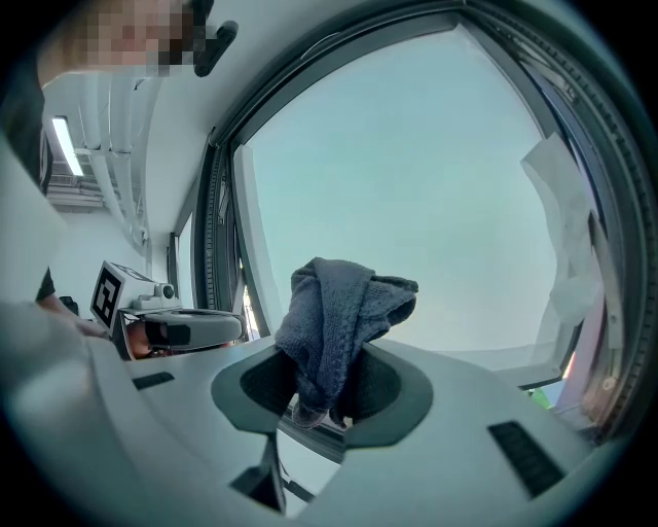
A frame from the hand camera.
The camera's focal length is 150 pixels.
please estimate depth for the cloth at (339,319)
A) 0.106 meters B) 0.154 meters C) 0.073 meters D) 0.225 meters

C

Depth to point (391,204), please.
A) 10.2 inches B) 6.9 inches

A

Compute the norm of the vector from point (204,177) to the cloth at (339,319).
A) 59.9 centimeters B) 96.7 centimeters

A

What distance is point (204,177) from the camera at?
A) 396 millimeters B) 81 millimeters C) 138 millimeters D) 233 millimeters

A

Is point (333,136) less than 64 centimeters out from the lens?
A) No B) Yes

B

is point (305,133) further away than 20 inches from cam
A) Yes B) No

B

